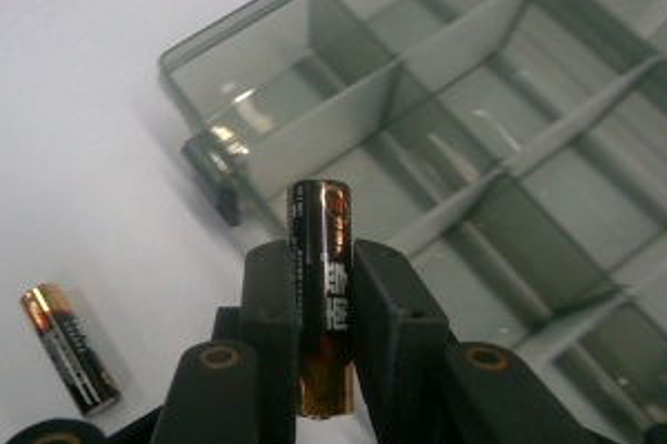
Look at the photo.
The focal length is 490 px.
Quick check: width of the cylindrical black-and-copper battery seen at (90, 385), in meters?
0.012 meters
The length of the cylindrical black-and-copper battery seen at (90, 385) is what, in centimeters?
5.0 centimeters
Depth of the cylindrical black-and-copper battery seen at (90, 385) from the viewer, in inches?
6.3 inches
